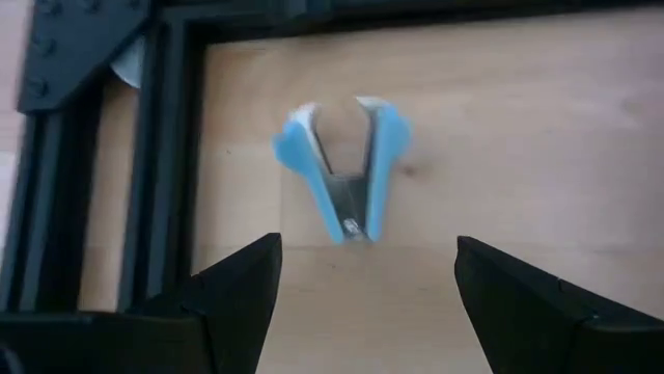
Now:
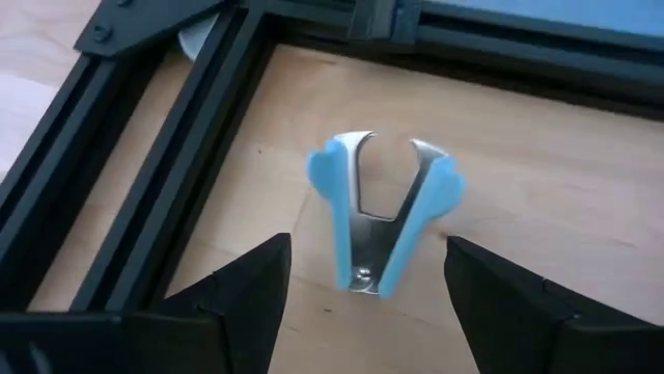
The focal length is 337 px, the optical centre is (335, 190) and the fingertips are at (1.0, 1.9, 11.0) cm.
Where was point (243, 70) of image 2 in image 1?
[186, 81]
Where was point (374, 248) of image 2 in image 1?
[354, 201]
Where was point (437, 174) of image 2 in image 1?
[384, 122]
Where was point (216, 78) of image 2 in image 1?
[163, 97]
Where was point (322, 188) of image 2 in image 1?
[293, 165]
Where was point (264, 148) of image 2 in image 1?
[230, 147]
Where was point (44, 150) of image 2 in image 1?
[31, 204]
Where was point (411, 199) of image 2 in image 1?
[370, 150]
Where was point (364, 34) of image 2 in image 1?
[285, 15]
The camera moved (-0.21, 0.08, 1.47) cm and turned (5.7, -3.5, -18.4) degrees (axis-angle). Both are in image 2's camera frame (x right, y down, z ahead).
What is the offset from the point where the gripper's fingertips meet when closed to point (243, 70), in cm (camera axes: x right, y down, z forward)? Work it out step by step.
Same point in image 1: (186, 81)
Lens distortion: small
With the camera's turn undone = (186, 81) rotated by (-5.7, 3.5, 18.4) degrees = (248, 83)
Shift in y = 83 - 70 = 13 px
Pixels from centre = 83 - 190 = -107 px
Depth = (focal length * move down - pixels from centre * move ahead) / shift = (337 * 0.08 - (-107) * 1.47) / 13 = (26.96 - (-157.29)) / 13 = 184.25 / 13 = 14.2 cm
Right of the camera = (x - centre x) * depth / focal length = (243 - 335) * 14.2 / 337 = -3.9 cm
Down from the camera = (y - centre y) * depth / focal length = (70 - 190) * 14.2 / 337 = -5.1 cm
From the fingertips = (right, down, depth) - fingertips = (-3.9, -5.1, 14.2) - (1.0, 1.9, 11.0) = (-4.9, -7.0, 3.2) cm
If I closed now, would that point be between the fingertips? no
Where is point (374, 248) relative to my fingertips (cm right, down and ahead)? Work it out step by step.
Same point in image 1: (354, 201)
Lens distortion: small
With the camera's turn undone = (354, 201) rotated by (-5.7, 3.5, 18.4) degrees = (365, 243)
Shift in x = 365 - 374 = -9 px, too small to triangulate
Estimated depth ~ 11.2 cm
Right of the camera = (x - centre x) * depth / focal length = (374 - 335) * 11.2 / 337 = 1.3 cm
Down from the camera = (y - centre y) * depth / focal length = (248 - 190) * 11.2 / 337 = 1.9 cm
From the fingertips = (right, down, depth) - fingertips = (1.3, 1.9, 11.2) - (1.0, 1.9, 11.0) = (0.3, 0.0, 0.2) cm
If I closed now, would that point be between the fingertips? yes
